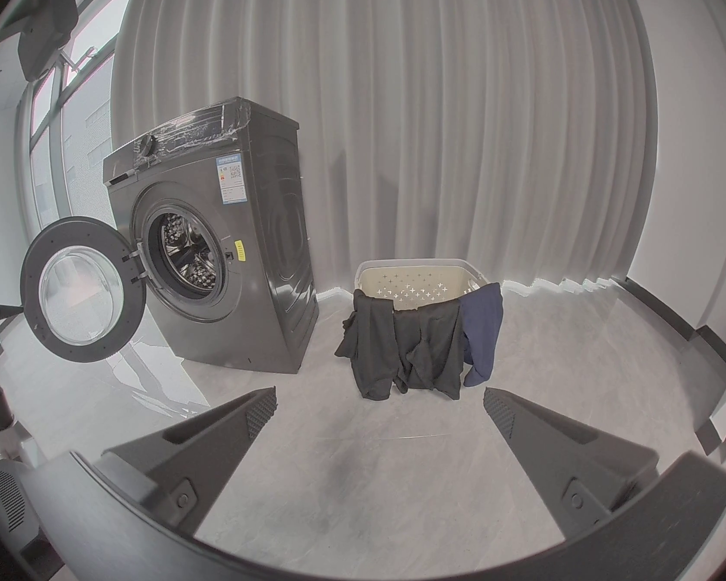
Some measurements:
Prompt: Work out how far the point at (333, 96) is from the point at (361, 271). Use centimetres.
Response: 75.6 centimetres

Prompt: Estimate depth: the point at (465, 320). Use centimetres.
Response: 51.3 centimetres

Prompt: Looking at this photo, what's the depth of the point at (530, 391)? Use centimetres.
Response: 62.2 centimetres

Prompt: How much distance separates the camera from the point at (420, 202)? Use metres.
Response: 0.988 metres

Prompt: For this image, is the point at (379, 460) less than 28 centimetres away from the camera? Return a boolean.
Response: false

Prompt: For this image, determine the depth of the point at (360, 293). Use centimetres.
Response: 57.7 centimetres

